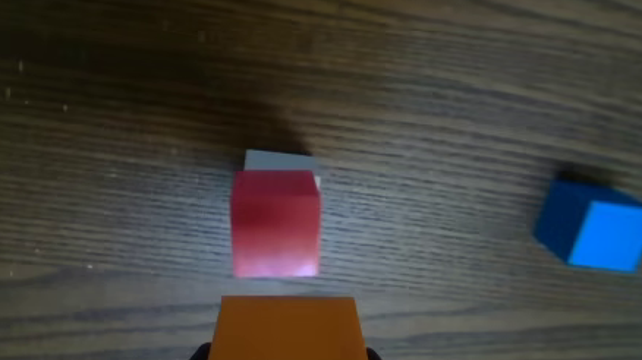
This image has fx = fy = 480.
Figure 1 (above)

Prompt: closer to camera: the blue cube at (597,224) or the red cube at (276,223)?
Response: The red cube

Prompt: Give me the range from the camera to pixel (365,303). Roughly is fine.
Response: ~20 centimetres

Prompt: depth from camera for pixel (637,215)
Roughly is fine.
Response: ~18 centimetres

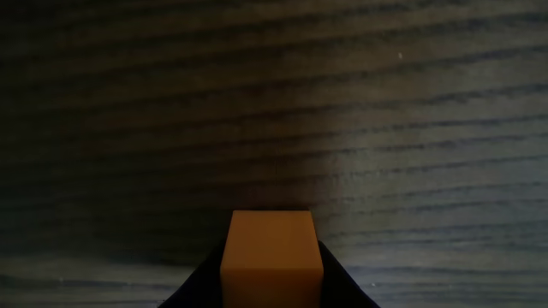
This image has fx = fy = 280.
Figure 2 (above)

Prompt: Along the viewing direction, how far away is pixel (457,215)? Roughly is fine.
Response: ~9 centimetres

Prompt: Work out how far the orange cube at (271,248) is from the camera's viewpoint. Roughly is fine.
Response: ~7 centimetres

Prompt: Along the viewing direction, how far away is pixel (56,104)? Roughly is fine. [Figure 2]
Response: ~8 centimetres

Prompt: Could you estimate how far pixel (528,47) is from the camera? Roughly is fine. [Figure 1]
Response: ~18 centimetres

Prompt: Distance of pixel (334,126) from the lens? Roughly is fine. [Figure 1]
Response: ~18 centimetres

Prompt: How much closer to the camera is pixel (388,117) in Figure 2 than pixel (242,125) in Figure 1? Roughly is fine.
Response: 10 centimetres

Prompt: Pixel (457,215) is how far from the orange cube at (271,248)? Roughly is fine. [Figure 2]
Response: ~7 centimetres

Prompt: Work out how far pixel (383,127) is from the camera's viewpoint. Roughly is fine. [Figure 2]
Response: ~8 centimetres

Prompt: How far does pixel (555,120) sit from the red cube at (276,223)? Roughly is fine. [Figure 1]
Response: ~12 centimetres

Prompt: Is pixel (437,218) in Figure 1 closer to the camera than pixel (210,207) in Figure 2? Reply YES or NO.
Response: NO

